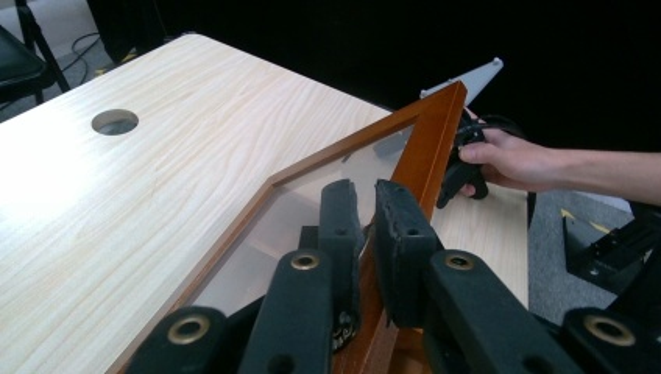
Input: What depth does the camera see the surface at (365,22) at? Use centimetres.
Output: About 82.4 centimetres
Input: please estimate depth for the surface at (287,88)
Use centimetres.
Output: About 53.2 centimetres
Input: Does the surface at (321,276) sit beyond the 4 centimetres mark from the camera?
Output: Yep
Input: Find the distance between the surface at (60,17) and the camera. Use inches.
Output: About 55.6 inches
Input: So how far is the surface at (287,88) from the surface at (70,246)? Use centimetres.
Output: About 35.4 centimetres
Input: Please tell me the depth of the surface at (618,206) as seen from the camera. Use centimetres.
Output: About 168.9 centimetres
